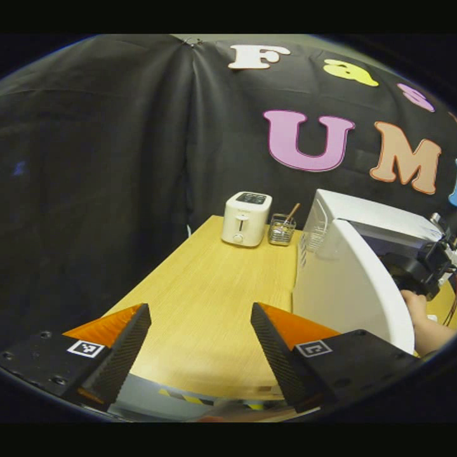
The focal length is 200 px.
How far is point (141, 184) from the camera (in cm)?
58.3
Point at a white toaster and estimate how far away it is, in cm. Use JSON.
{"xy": [249, 204], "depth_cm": 55.4}
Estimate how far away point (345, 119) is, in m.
0.46
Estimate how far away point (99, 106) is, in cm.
37.0
